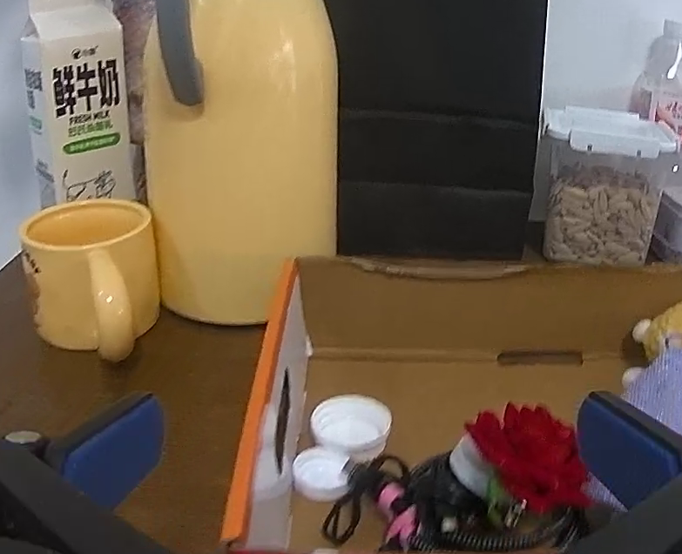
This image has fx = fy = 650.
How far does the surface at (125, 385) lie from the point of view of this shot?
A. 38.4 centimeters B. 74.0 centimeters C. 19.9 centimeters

A. 38.4 centimeters

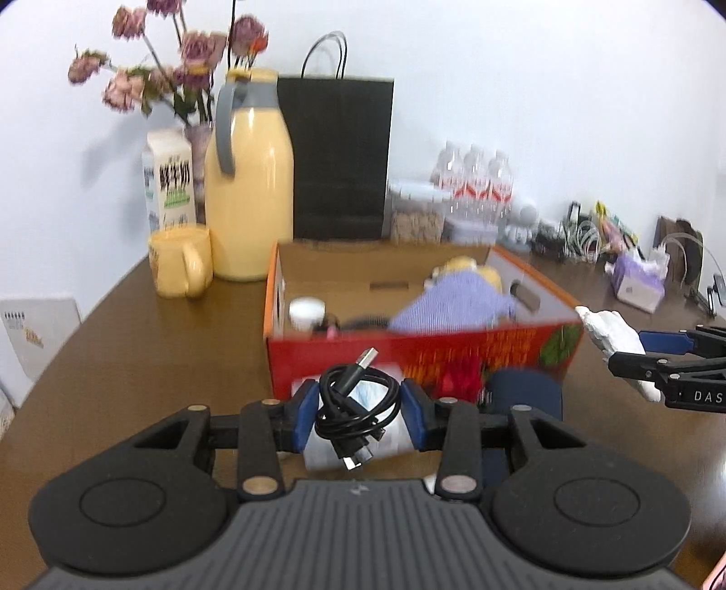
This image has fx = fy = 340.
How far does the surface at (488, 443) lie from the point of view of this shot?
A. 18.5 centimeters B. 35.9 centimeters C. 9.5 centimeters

C. 9.5 centimeters

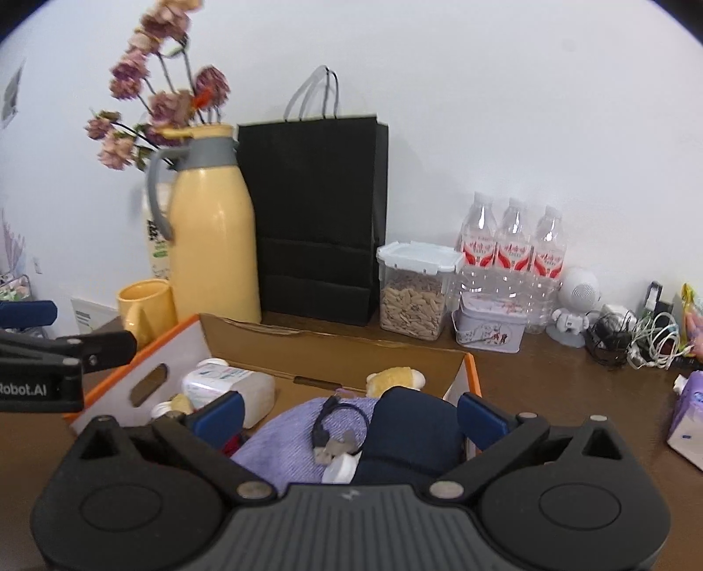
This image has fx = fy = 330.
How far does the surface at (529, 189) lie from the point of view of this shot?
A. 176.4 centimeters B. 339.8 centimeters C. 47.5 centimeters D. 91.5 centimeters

C. 47.5 centimeters

